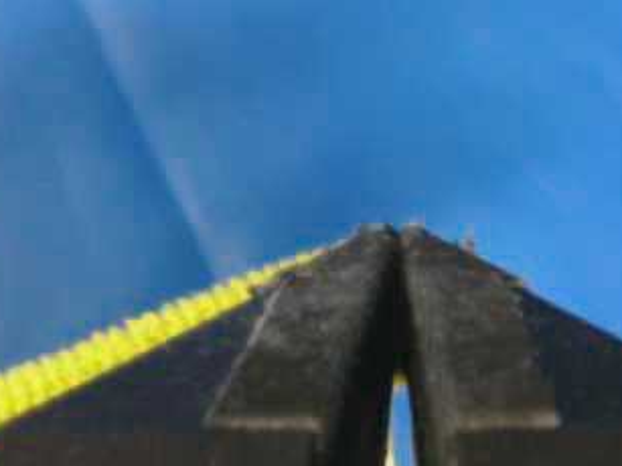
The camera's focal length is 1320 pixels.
What's the spatial distance between pixel [519, 396] and pixel [527, 114] in cm? -> 22.2 centimetres
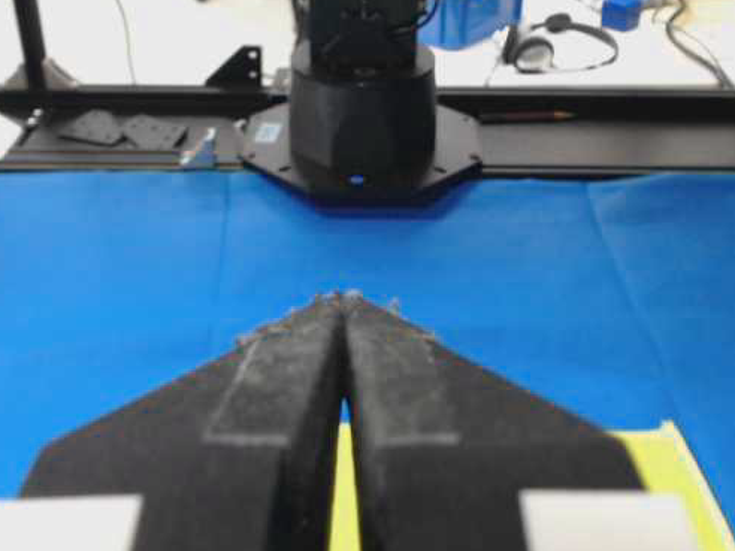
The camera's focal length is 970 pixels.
What's the spatial distance between the black rail at [632, 103] and pixel [547, 468] in cm? -> 98.4 centimetres
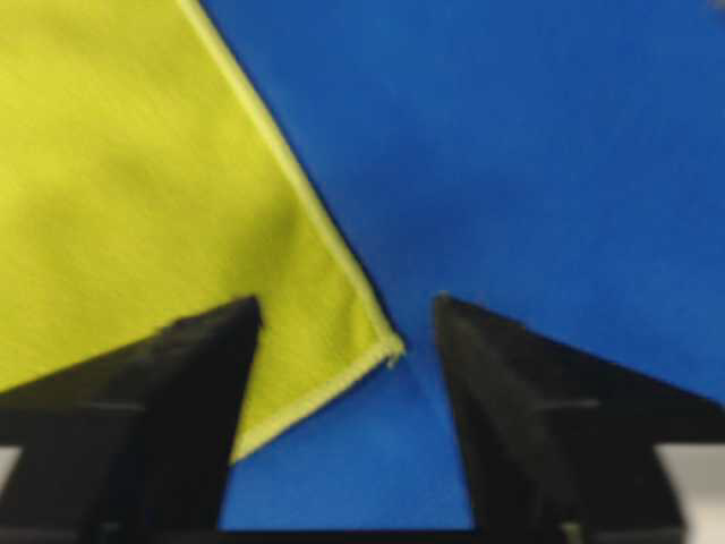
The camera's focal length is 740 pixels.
What's the spatial distance between pixel [630, 65] and the towel at [137, 204] in cm? -> 19.0 centimetres
